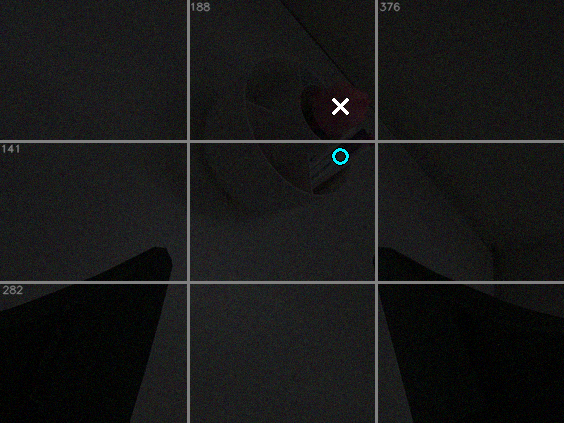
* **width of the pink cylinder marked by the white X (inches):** 1.9
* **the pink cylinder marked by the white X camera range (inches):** 11.4
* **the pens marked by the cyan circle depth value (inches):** 14.3
